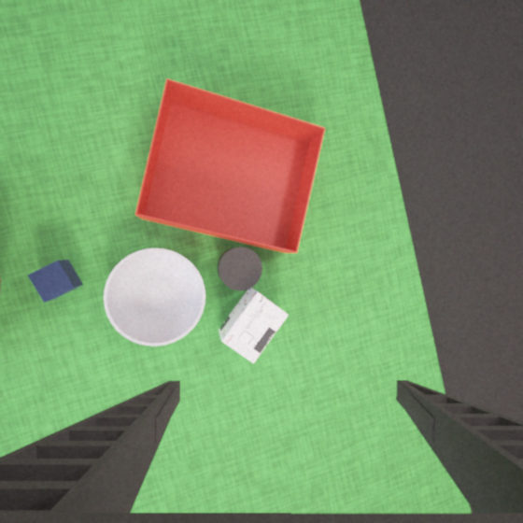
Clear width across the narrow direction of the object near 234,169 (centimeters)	14.0
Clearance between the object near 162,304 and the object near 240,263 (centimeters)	2.0
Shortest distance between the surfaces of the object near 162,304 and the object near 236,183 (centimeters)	2.8
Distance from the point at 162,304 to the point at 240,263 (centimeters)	10.6
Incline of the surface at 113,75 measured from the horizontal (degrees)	0
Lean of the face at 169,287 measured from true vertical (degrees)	90
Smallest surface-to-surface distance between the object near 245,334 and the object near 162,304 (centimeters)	3.0
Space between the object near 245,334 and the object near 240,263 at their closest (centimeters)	0.4
